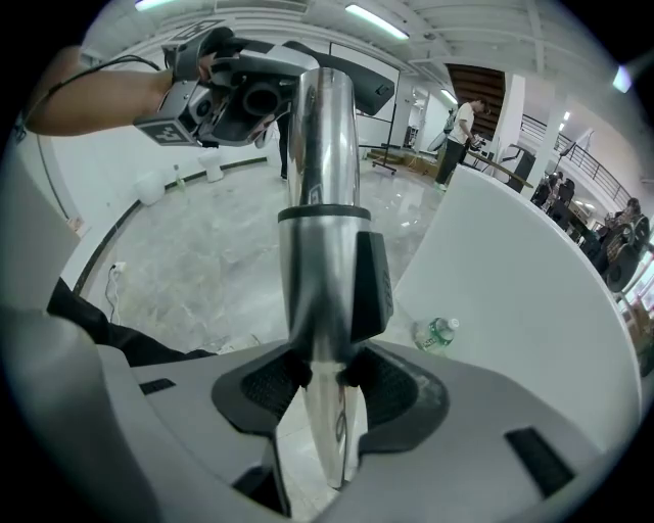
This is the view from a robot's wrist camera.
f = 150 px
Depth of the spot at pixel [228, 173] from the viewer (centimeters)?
222.8
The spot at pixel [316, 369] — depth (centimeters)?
8.2
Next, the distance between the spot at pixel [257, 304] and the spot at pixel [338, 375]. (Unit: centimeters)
65.5
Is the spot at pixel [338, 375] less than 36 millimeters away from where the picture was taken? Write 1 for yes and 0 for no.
0
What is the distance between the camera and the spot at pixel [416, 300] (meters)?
0.589
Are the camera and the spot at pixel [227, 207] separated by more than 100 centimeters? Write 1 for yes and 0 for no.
1
